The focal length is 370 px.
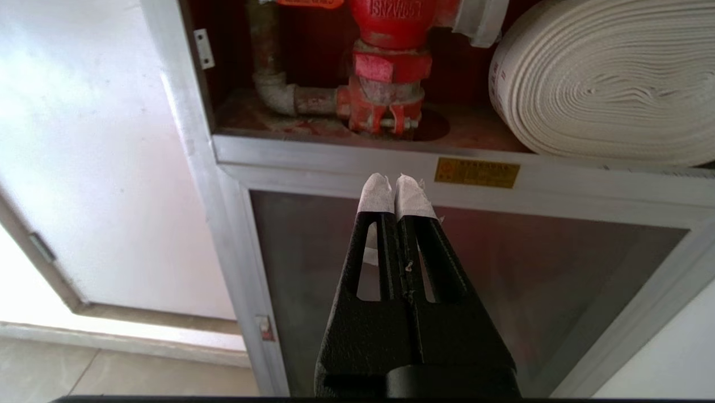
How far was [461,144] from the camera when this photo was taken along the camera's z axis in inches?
17.46

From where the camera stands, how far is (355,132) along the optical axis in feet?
1.530

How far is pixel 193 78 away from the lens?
0.382 metres

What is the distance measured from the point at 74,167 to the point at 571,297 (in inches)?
38.25

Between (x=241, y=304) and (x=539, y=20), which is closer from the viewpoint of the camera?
(x=539, y=20)

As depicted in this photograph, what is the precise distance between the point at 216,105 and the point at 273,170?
102 millimetres

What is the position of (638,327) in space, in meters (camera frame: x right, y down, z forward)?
(0.436, 0.195, 0.555)

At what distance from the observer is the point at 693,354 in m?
0.496

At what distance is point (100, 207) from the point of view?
840 mm

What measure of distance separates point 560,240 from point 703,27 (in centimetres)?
25.8

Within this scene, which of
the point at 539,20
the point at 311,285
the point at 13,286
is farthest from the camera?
the point at 13,286

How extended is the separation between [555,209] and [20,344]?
162.3 cm

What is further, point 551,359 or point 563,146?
point 551,359

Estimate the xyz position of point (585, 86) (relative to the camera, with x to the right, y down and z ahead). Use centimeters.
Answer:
(24.3, -12.3, 38.4)

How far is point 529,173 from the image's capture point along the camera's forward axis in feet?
1.338

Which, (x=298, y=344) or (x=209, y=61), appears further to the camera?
(x=298, y=344)

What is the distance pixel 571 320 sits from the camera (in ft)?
1.885

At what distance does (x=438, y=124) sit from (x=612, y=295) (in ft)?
1.178

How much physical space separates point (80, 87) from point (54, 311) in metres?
0.831

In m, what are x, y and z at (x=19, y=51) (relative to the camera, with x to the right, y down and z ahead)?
(-0.570, -0.253, 0.617)

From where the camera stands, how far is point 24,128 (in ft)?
2.363

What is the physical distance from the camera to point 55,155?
75.7cm

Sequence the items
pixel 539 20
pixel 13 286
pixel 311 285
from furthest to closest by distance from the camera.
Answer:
1. pixel 13 286
2. pixel 311 285
3. pixel 539 20
